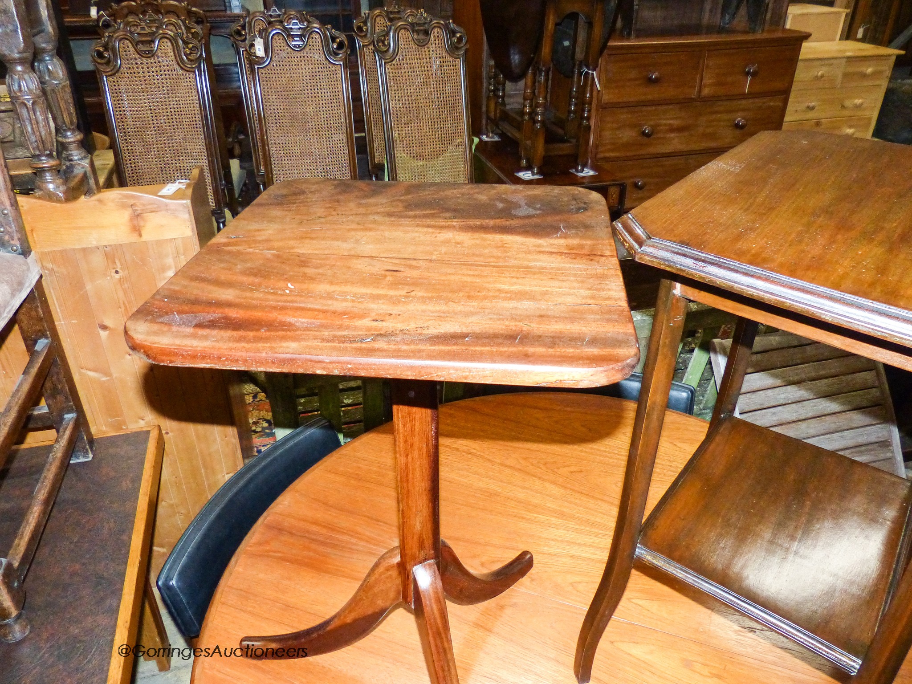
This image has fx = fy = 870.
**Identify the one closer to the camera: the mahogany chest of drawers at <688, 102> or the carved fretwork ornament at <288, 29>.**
Pretty sure it's the carved fretwork ornament.

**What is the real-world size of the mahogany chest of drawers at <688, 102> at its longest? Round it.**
It comes to about 1.0m.

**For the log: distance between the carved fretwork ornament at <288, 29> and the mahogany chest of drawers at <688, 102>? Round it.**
It comes to 1.8m.

